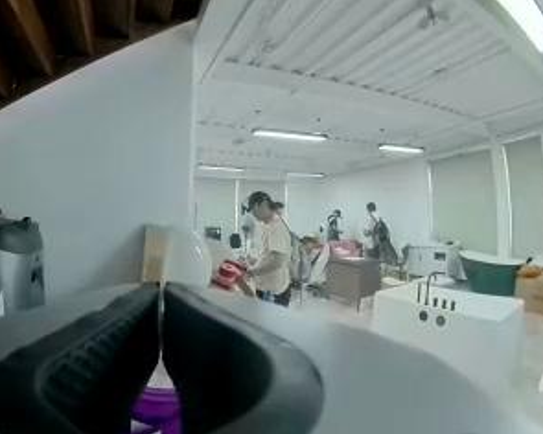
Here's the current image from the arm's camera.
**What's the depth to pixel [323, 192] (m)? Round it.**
5.75 m

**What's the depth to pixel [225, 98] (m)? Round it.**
3.11 m

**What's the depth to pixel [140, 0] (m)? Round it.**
1.13 m

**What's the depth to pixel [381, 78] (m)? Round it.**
2.88 m

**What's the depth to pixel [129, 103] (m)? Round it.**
1.39 m

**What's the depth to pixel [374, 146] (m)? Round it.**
4.97 m

